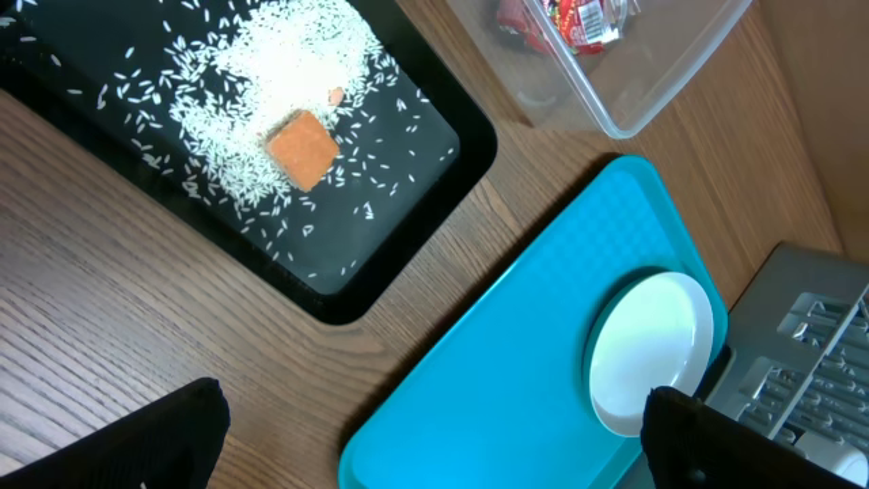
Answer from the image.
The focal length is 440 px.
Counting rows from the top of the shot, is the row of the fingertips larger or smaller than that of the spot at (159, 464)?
smaller
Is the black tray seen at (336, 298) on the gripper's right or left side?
left
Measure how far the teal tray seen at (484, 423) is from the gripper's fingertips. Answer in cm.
35.2
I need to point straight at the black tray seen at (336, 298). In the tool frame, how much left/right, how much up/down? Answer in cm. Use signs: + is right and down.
-7.6, 11.1
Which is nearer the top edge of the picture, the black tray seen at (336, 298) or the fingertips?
the black tray seen at (336, 298)
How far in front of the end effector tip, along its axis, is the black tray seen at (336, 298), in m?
0.212
